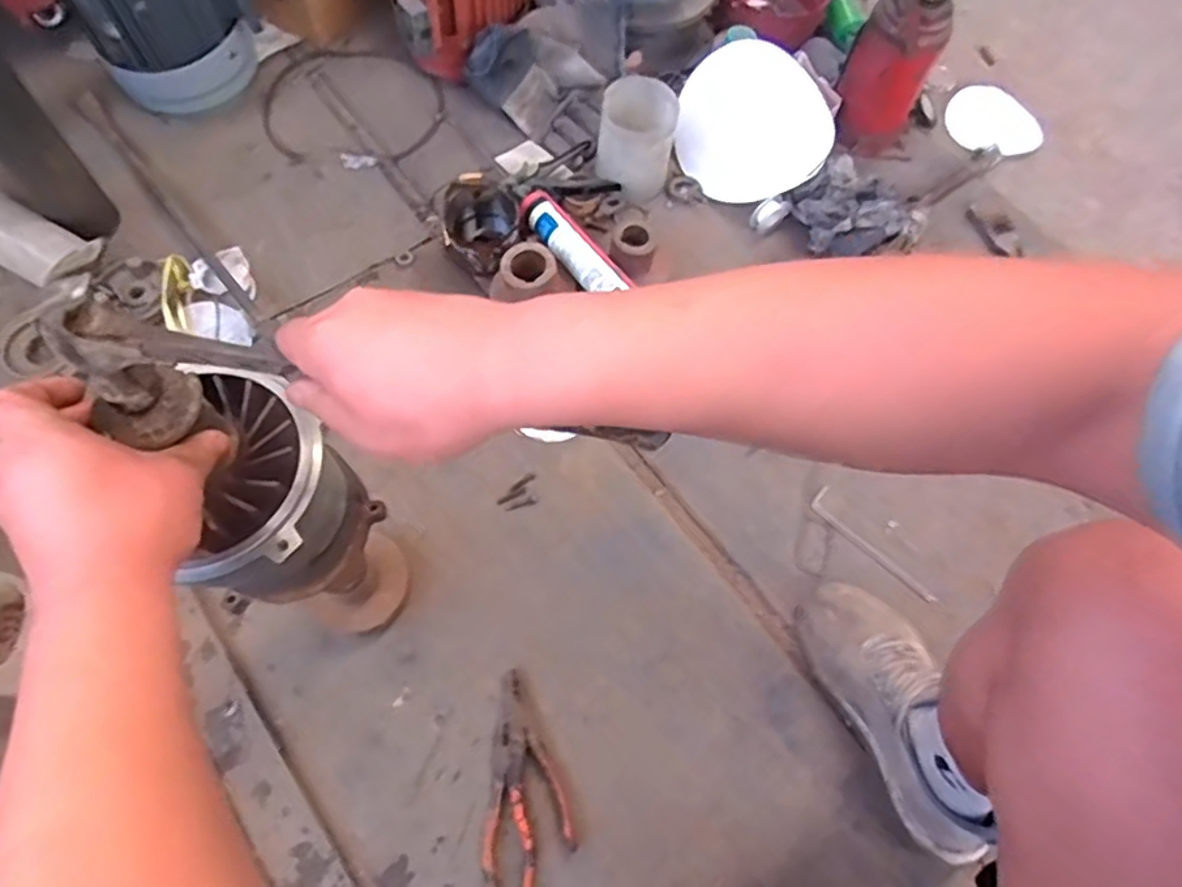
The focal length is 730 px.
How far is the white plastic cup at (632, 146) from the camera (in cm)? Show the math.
Endpoints: (648, 76), (627, 200)
Actual size: about 18.8 cm
Size in the image = sqrt((648 - 627)^2 + (200 - 76)^2) = 126 px
Distance from the camera = focal length * actual size / size in the image = 730 * 18.8 / 126 = 108.9 cm
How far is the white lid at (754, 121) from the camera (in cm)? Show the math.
Endpoints: (754, 39), (754, 203)
Actual size: about 26.7 cm
Size in the image = 203 - 39 = 164 px
Distance from the camera = focal length * actual size / size in the image = 730 * 26.7 / 164 = 118.8 cm
